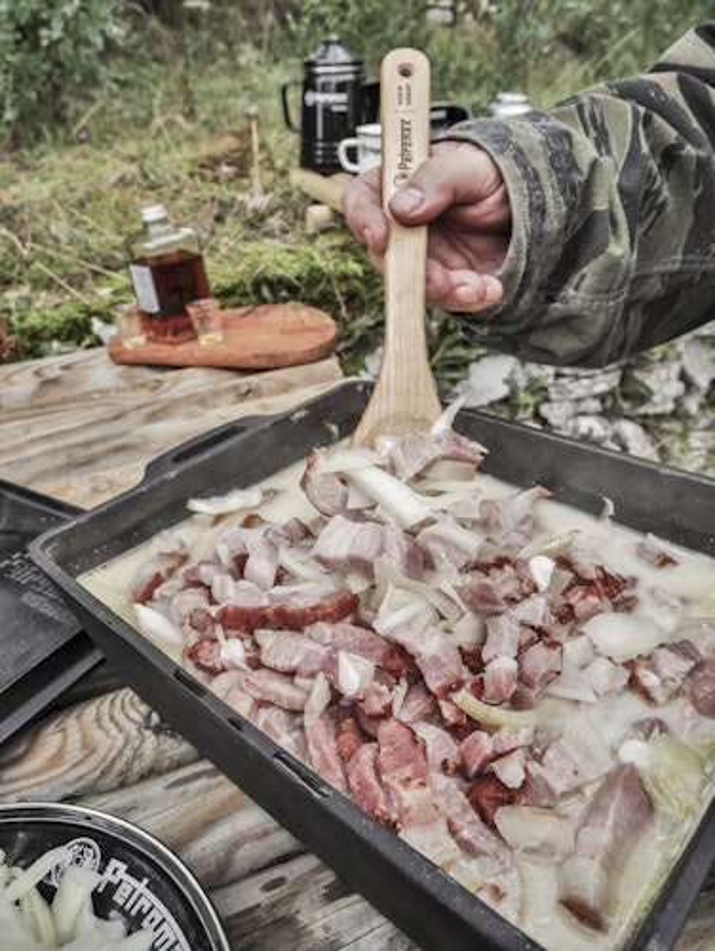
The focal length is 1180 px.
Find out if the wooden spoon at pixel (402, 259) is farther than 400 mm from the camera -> yes
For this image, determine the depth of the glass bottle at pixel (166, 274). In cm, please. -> 138.3 cm
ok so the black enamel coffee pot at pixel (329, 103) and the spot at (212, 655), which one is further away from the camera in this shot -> the black enamel coffee pot at pixel (329, 103)
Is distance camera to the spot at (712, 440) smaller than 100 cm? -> no
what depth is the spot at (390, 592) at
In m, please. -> 0.800 m
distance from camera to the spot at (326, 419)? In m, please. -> 1.052 m
